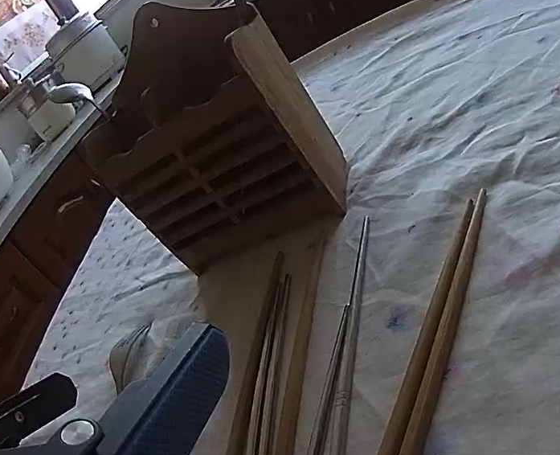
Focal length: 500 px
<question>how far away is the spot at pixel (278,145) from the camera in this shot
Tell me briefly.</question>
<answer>The spot at pixel (278,145) sits about 305 millimetres away.</answer>
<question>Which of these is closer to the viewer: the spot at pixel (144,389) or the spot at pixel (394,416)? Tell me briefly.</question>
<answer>The spot at pixel (144,389) sits closer.</answer>
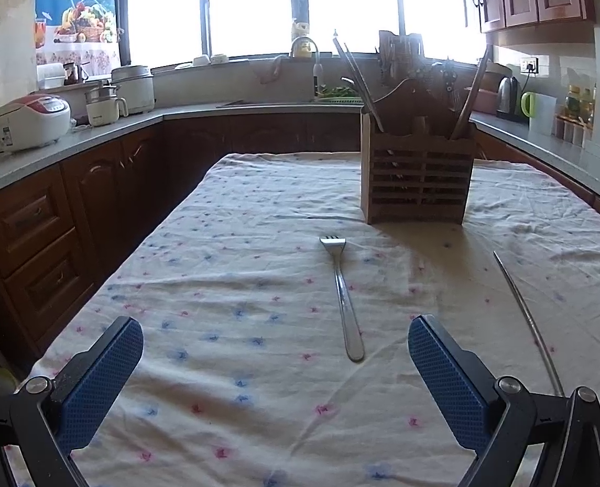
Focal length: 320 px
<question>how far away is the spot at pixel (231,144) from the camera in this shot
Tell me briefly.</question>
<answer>The spot at pixel (231,144) sits about 1444 millimetres away.</answer>
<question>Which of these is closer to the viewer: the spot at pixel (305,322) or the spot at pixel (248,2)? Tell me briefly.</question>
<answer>The spot at pixel (305,322) sits closer.</answer>
